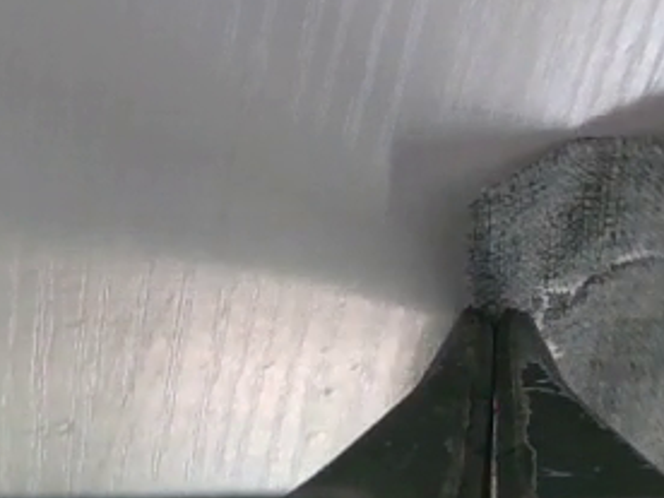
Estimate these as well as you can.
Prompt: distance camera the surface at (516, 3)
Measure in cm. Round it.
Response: 12 centimeters.

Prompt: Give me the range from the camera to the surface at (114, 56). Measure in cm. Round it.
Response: 11 centimeters.

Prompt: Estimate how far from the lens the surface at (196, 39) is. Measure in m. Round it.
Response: 0.12 meters.

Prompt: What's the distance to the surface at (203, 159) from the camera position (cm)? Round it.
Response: 13 centimeters.

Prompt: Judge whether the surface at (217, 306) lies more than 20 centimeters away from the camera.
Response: No.

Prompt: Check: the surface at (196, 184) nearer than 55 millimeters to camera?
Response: No.

